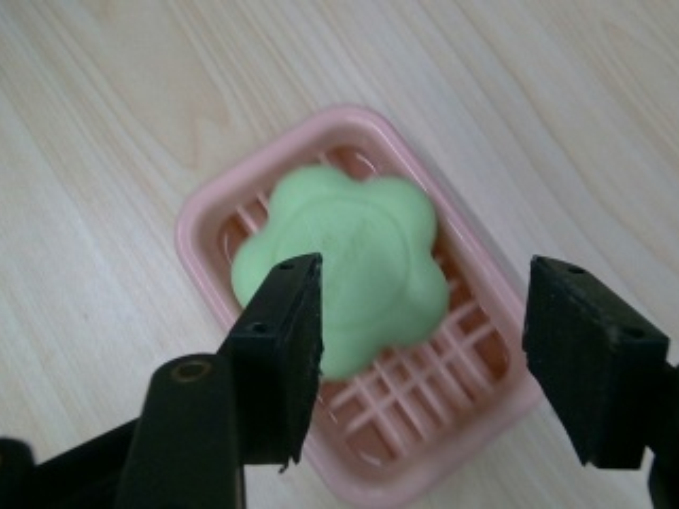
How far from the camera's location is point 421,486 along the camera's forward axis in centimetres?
14.1

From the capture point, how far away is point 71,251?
193 mm

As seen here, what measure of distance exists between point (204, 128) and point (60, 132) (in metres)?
0.060

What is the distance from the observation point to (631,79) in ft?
0.618

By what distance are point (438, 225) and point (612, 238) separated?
0.080 metres

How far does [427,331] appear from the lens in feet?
0.441

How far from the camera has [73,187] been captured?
0.648 feet

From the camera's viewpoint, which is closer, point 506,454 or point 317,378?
point 317,378

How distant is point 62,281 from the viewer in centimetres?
19.1

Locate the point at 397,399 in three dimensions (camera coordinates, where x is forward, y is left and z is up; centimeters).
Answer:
(16.0, -2.1, -5.1)

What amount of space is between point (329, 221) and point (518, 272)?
3.46 inches

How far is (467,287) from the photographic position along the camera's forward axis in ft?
0.534

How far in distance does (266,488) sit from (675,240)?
188mm

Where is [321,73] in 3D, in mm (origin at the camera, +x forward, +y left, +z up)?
(198, 7, 78)

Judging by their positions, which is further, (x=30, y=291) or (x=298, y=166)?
(x=30, y=291)

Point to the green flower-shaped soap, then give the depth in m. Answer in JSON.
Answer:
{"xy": [344, 266], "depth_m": 0.132}

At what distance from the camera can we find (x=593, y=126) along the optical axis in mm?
186

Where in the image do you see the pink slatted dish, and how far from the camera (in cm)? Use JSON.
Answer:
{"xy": [209, 227], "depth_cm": 15.8}

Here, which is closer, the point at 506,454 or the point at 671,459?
the point at 671,459
